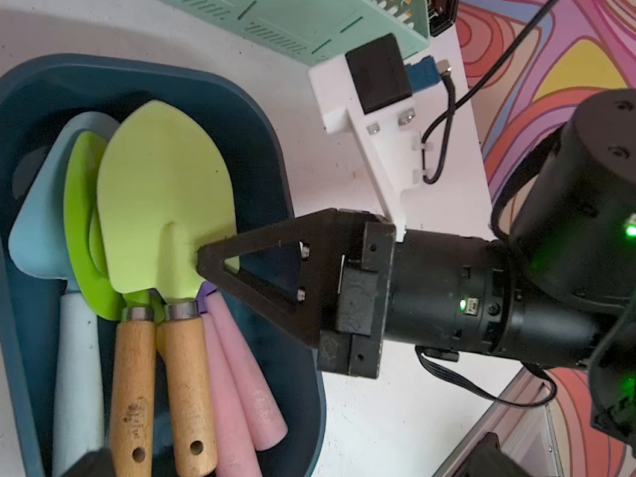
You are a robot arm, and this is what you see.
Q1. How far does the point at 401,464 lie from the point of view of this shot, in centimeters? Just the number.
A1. 41.8

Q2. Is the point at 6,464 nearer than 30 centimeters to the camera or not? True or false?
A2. true

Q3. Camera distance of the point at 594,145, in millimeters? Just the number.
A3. 150

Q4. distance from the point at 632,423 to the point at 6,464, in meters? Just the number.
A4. 0.301

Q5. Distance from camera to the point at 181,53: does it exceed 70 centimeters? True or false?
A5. false

